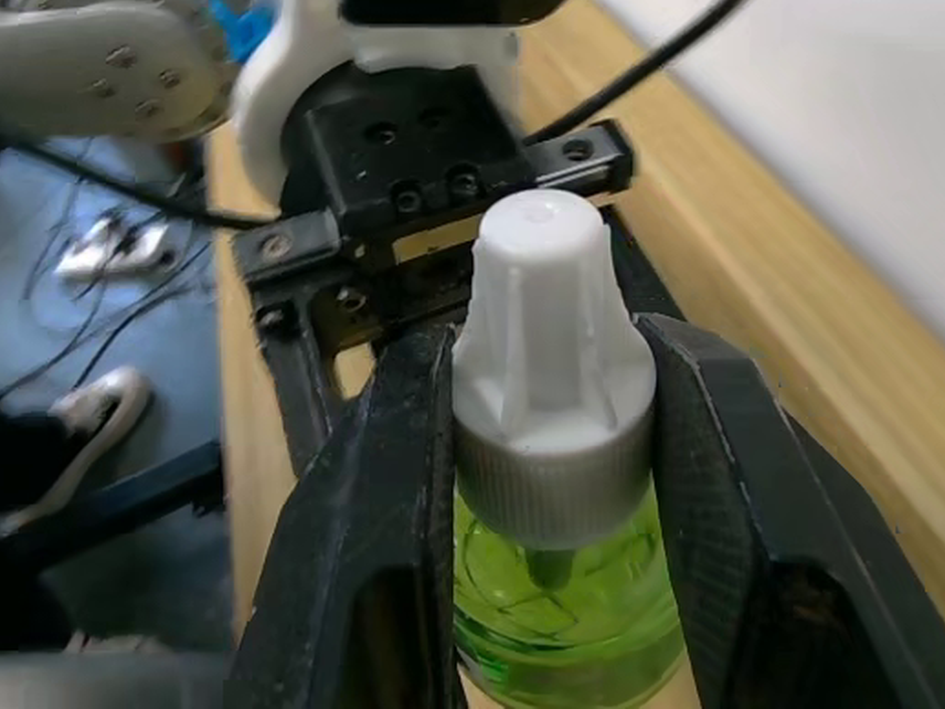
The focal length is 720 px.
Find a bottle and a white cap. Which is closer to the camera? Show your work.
Bottle: pixel (565, 609), depth ≈ 10.0 cm
White cap: pixel (552, 362), depth ≈ 8.0 cm
Comparison: 8.0 < 10.0
Closer to the camera: white cap
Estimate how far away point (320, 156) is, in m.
0.141
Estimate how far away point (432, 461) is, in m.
0.068
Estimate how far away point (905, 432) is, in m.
0.291
